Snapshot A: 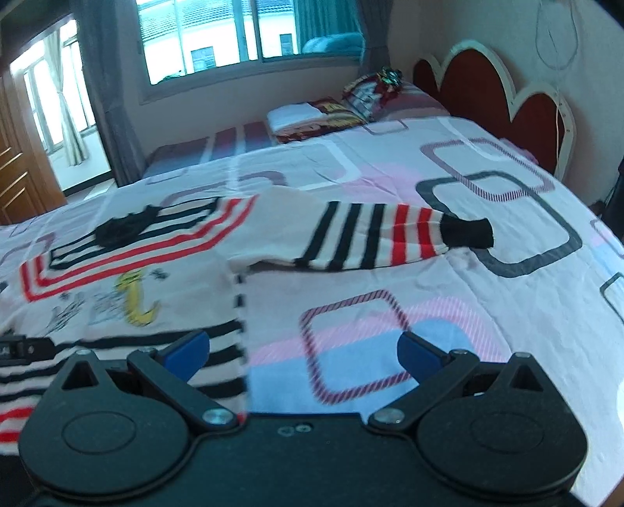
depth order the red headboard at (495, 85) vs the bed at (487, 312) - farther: the red headboard
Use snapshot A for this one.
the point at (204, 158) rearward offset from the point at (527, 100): 588 millimetres
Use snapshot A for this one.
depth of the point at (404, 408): 61 millimetres
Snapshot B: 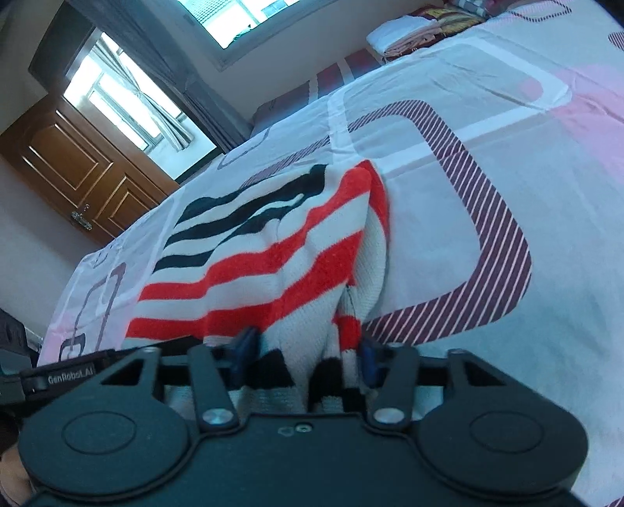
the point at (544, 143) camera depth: 146 millimetres
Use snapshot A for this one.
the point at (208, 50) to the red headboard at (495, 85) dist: 1985 millimetres
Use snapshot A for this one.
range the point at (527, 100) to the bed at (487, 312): 1381 millimetres
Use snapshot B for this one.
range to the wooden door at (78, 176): 1565 millimetres
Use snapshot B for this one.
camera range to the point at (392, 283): 166 millimetres
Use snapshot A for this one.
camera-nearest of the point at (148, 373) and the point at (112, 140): the point at (148, 373)
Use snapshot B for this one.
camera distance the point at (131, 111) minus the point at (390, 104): 2687 millimetres
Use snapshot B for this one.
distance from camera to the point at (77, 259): 1575 millimetres
